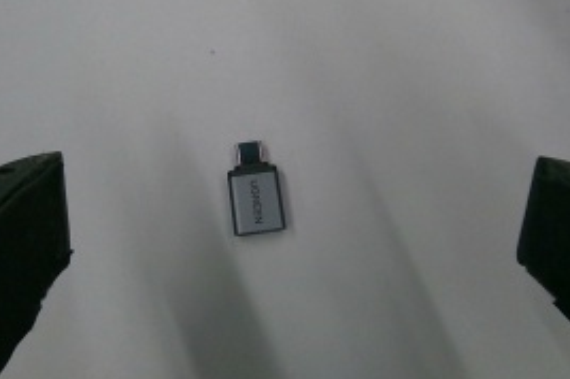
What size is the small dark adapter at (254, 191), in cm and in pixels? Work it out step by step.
Physical size ≈ 2.7 cm
Opposite edges: (248, 144), (260, 232)
Size in the image = √((260 - 248)² + (232 - 144)²) = 89 px
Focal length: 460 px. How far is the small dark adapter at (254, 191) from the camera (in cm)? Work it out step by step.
Distance from the camera = focal length · physical size / size in the image = 460 · 2.7 / 89 = 14.0 cm
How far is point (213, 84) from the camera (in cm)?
14.9
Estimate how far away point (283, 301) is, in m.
0.128
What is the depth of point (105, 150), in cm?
14.3
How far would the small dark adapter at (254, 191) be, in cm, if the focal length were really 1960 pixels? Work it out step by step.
Distance from the camera = focal length · physical size / size in the image = 1960 · 2.7 / 89 = 59.5 cm
